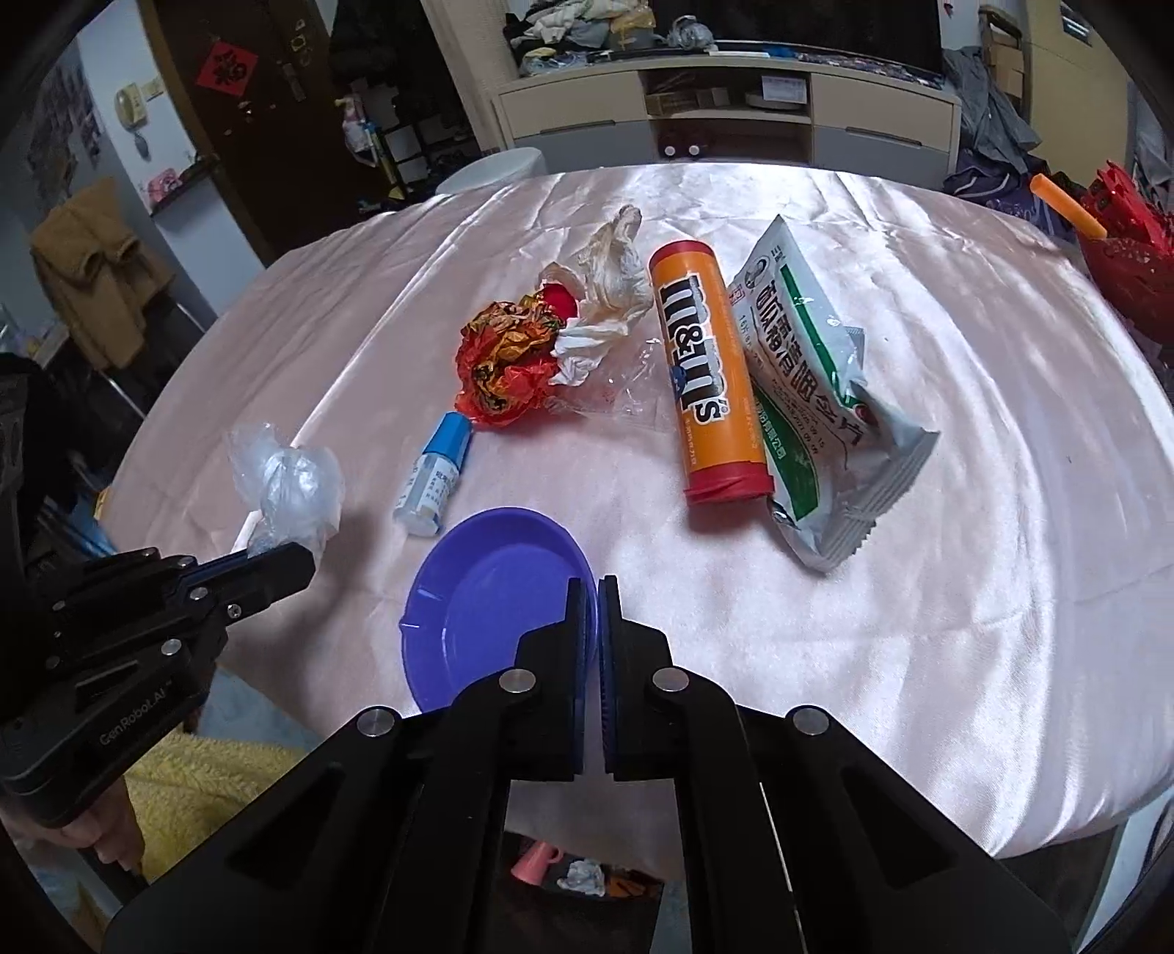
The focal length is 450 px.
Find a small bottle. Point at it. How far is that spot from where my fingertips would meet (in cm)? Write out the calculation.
Where the fingertips would meet: at (589, 607), depth ~ 12.9 cm
Small bottle: at (430, 485), depth ~ 17.1 cm
Forward = object depth - fingertip depth = 17.1 - 12.9 = 4.2 cm
Right of the fingertips ~ -6.2 cm
Down from the fingertips ~ -3.5 cm
Total distance = sqrt(forward**2 + right**2 + down**2) = sqrt(4.2**2 + (-6.2)**2 + (-3.5)**2) = 8.3 cm
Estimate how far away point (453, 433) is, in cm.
19.0
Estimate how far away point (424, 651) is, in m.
0.141
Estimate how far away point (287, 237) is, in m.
1.424
